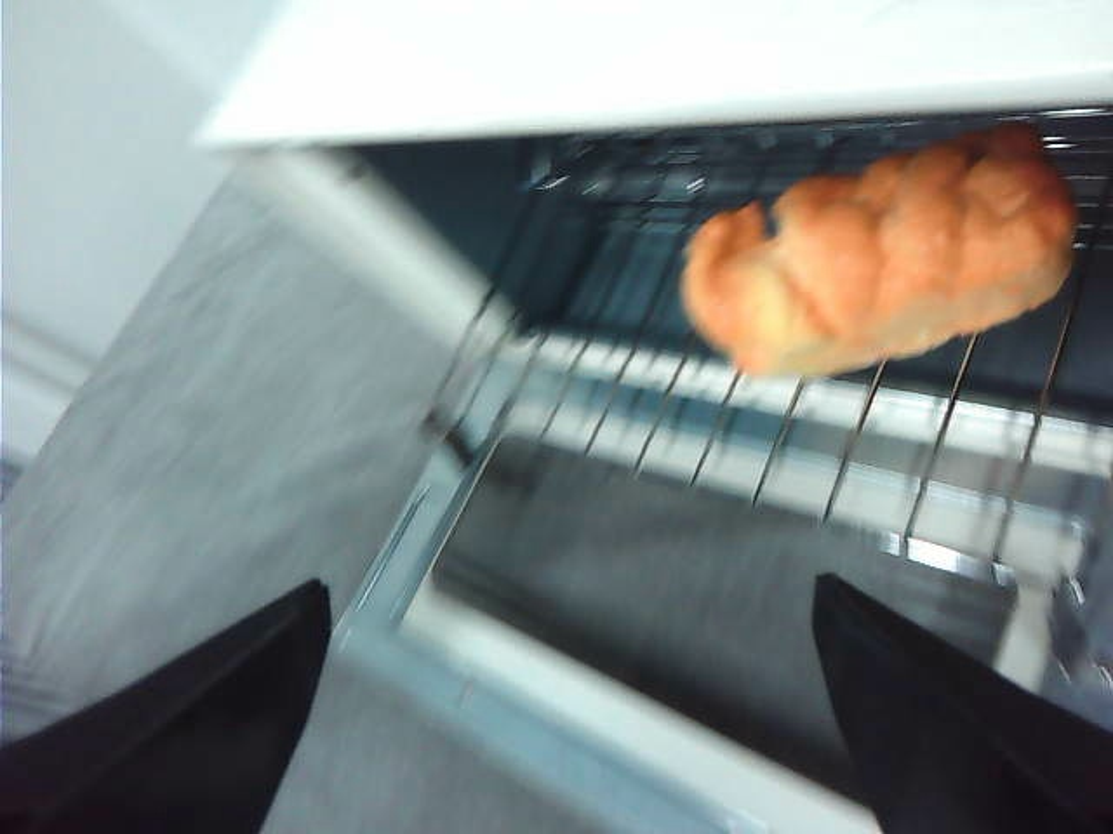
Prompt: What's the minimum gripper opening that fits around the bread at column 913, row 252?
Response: 2.1 inches

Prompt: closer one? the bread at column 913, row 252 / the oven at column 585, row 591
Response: the bread

